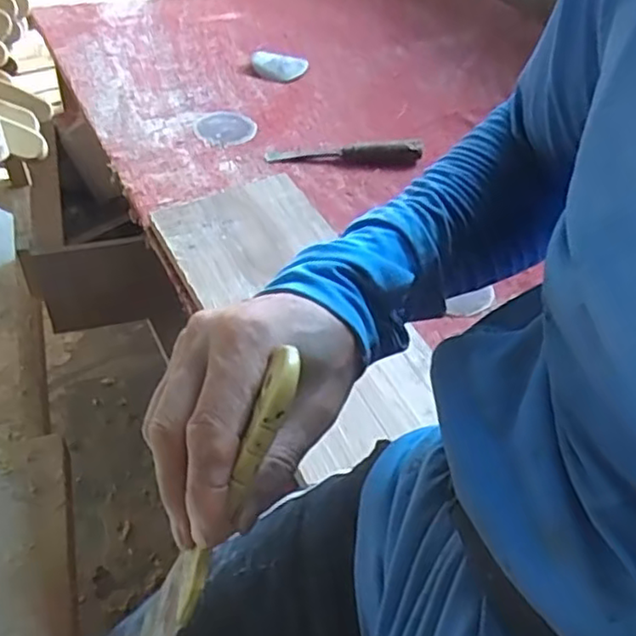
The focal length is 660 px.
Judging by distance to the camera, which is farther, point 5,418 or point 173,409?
point 5,418

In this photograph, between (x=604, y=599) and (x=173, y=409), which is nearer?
(x=604, y=599)

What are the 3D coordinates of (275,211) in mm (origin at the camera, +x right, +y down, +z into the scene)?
(-57, -137, 843)

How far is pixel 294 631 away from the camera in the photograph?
1.419 feet

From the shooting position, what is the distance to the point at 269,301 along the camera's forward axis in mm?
312

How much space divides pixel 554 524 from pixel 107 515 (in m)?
1.204

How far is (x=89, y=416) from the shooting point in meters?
1.474

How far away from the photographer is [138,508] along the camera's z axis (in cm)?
133.6

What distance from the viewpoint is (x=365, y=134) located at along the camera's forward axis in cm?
102.8

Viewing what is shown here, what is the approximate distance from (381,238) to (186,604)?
20.9 cm

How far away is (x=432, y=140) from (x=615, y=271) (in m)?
0.869

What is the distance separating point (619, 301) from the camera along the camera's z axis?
22.4cm

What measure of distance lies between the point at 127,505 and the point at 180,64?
861 millimetres

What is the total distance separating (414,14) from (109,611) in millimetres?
1332

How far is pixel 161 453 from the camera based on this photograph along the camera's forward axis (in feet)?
0.927

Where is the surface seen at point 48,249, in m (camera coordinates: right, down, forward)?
(-0.446, -0.113, 1.062)

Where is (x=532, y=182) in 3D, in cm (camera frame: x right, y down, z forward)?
(12.6, -8.1, 40.2)

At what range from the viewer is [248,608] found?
444 millimetres

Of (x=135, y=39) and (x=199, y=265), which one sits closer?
(x=199, y=265)

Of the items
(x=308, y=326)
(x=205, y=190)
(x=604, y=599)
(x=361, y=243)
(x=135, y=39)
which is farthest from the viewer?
(x=135, y=39)

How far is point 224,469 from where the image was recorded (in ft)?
0.879

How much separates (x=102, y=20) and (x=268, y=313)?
3.897 ft

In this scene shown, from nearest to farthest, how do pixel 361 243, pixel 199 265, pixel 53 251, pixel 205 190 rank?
pixel 361 243, pixel 199 265, pixel 205 190, pixel 53 251
